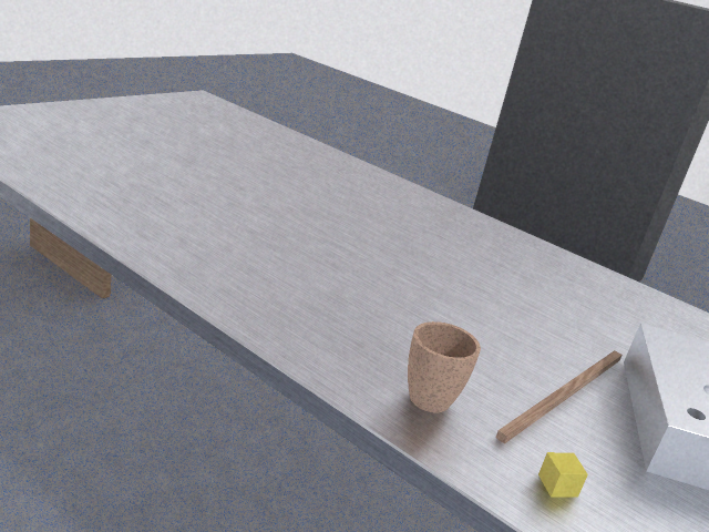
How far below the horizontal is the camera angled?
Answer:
26°.
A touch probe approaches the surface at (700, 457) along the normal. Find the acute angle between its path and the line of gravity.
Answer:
90°.
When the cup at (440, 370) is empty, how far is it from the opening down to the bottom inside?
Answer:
2.9 in.
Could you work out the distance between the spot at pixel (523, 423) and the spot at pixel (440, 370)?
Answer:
4.5 in.
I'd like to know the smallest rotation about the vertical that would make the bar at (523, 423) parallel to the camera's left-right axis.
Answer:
46°.
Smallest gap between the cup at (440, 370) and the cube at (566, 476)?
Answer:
4.1 in.
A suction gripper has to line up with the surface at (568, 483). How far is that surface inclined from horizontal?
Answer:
90°.
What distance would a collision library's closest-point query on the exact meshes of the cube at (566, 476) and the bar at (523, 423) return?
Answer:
1.8 in.
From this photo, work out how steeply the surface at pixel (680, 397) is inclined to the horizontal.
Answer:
0°.
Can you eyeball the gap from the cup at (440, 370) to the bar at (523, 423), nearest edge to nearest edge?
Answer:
2.0 in.
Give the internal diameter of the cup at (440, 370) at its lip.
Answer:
2.4 in.
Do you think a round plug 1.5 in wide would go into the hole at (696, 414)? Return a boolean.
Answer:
False
